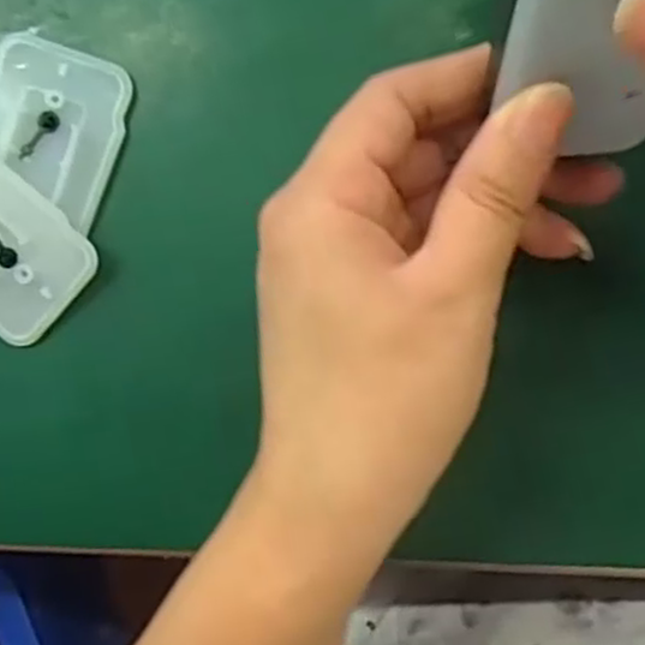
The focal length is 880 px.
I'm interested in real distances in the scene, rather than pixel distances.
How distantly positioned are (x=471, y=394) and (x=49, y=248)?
0.453ft

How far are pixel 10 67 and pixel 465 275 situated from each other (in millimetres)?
161

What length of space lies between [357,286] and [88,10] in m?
0.143

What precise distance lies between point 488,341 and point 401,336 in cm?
2.5

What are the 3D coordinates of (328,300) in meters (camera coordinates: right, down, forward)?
(0.001, -0.005, 0.194)

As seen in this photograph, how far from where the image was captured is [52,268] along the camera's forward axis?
26.8cm

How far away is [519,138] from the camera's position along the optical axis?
0.655 feet

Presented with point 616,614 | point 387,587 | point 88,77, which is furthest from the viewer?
point 387,587

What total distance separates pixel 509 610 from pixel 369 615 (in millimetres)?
67

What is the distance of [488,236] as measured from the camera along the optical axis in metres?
0.201

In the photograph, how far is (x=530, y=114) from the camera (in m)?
0.199

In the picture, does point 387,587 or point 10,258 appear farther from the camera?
point 387,587

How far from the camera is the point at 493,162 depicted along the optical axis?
20.1 centimetres

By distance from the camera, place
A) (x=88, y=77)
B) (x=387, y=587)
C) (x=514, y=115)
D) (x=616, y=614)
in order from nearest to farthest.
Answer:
(x=514, y=115) < (x=88, y=77) < (x=616, y=614) < (x=387, y=587)

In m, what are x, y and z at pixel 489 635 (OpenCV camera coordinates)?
(0.062, 0.117, 0.328)

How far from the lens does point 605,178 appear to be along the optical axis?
0.233m

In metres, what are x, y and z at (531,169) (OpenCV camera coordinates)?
(0.046, -0.034, 0.201)

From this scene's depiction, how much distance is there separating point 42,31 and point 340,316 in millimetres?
149

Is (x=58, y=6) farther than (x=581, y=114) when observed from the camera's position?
Yes

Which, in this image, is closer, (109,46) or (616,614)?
(109,46)

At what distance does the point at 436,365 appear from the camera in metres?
0.191

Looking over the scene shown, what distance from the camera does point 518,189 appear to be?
0.662 feet

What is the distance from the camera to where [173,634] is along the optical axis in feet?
0.713
